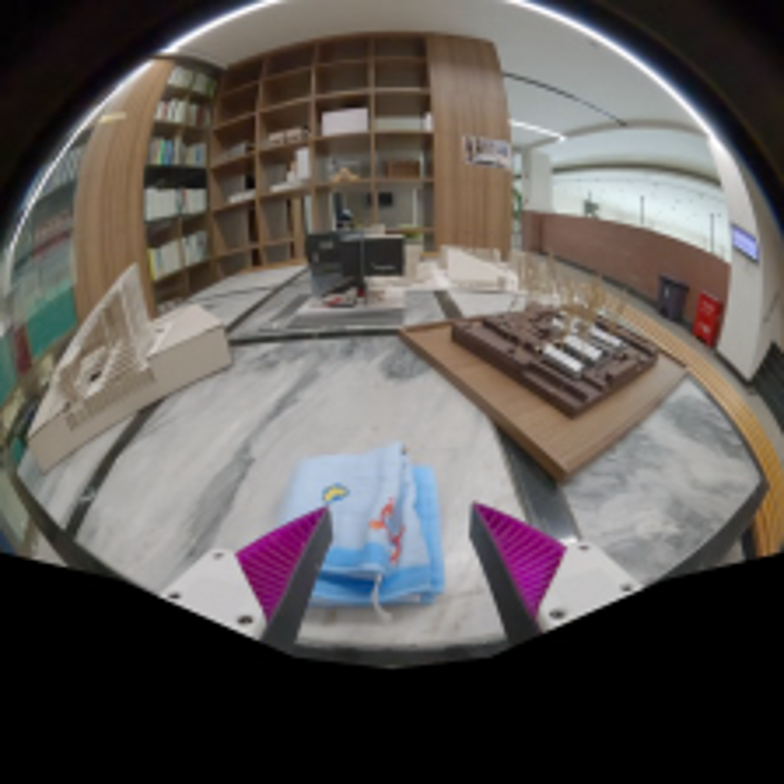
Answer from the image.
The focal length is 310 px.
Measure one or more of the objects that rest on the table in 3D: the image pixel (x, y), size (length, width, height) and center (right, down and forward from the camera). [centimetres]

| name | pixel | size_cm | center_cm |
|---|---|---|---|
| blue folded towel | [386, 526] | [13.3, 12.6, 5.4] | [-2.5, 11.0, 22.7] |

